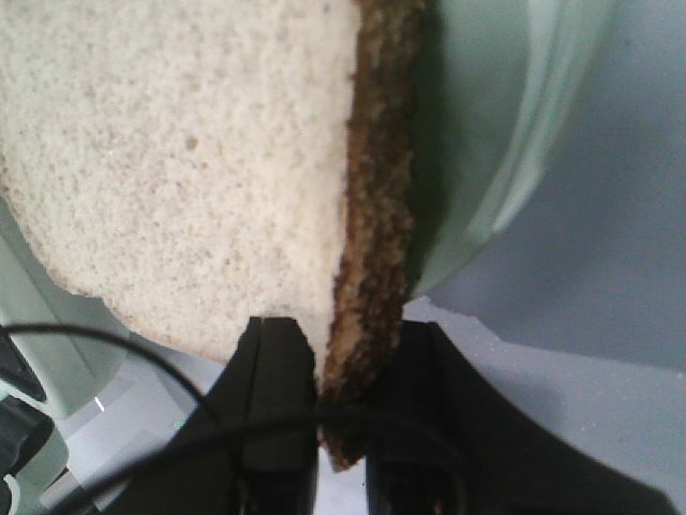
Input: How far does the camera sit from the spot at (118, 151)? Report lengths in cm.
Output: It's roughly 12.2 cm from the lens.
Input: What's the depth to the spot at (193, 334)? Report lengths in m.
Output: It's about 0.134 m away.
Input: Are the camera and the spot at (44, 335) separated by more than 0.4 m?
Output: No.
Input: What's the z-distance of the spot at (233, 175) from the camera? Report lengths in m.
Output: That's 0.103 m.
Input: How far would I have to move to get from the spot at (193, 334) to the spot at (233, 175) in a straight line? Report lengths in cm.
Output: 5.1 cm or so.
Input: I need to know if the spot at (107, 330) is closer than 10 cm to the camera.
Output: No.
